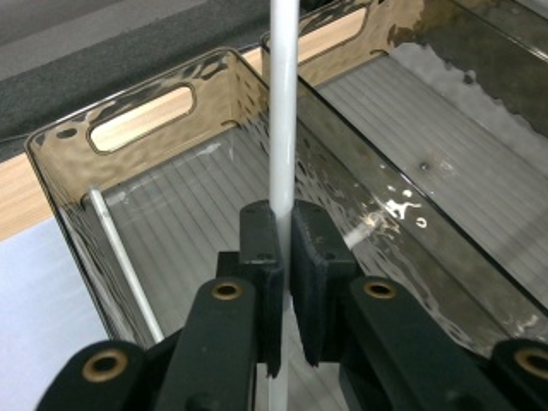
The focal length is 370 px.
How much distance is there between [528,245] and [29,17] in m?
1.89

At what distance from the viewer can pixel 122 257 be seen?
261mm

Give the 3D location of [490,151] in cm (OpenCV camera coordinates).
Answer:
(18.0, -4.5, 32.0)

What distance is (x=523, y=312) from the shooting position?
19.0 cm

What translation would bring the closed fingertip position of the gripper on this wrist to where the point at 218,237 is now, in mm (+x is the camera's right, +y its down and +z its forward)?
(-44, 16, 159)

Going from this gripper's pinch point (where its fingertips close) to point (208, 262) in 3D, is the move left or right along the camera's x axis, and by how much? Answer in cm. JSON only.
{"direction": "left", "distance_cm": 4.9}

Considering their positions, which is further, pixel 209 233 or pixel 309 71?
pixel 309 71

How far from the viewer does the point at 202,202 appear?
11.33 inches

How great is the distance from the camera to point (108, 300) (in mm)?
205

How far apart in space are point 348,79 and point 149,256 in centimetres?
24.3

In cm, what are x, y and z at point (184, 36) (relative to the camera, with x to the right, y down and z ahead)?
(-35.3, -66.0, 143.0)

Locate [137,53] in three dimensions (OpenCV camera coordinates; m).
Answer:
(-0.517, -0.575, 1.373)

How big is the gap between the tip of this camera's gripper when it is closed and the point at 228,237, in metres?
0.16

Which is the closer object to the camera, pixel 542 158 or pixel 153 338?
pixel 153 338

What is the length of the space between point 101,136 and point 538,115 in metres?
0.34

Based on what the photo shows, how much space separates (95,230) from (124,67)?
125.6cm

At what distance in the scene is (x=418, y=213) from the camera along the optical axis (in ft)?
0.70

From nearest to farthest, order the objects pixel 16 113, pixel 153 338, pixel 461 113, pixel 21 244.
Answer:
pixel 153 338 < pixel 21 244 < pixel 461 113 < pixel 16 113

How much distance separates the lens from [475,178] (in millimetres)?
306

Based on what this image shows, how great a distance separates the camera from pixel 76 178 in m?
0.27

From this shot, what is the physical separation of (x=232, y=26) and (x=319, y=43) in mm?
1305

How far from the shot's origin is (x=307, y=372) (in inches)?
9.12

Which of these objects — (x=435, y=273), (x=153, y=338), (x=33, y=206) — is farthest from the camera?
(x=33, y=206)

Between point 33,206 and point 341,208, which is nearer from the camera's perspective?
point 341,208

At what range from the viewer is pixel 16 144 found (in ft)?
3.78

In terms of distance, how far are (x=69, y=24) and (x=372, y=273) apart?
66.80 inches

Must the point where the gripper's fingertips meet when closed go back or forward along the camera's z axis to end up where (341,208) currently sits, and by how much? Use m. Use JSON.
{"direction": "forward", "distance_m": 0.134}
